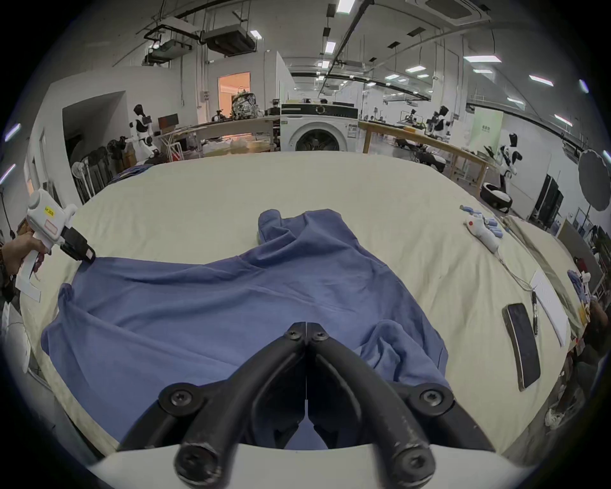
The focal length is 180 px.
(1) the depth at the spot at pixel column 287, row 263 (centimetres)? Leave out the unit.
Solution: 26.1
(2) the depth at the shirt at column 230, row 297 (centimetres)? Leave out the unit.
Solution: 21.4
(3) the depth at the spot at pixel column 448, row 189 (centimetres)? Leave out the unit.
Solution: 57.6
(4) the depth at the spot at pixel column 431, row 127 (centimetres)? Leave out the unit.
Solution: 305.2
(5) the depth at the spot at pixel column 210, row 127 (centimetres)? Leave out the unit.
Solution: 118.7
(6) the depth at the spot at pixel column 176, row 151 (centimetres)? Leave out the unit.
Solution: 318.7
